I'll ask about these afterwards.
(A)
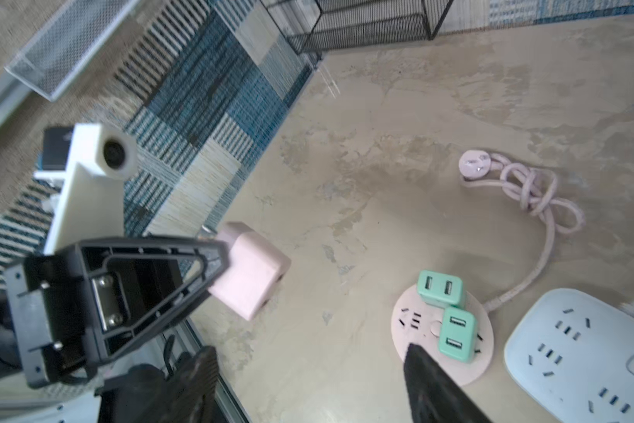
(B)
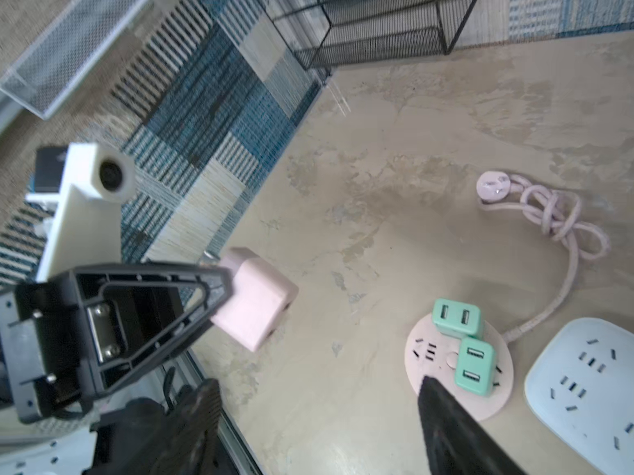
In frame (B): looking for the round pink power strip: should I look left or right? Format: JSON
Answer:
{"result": "right"}
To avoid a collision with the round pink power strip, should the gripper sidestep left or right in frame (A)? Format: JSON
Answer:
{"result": "left"}
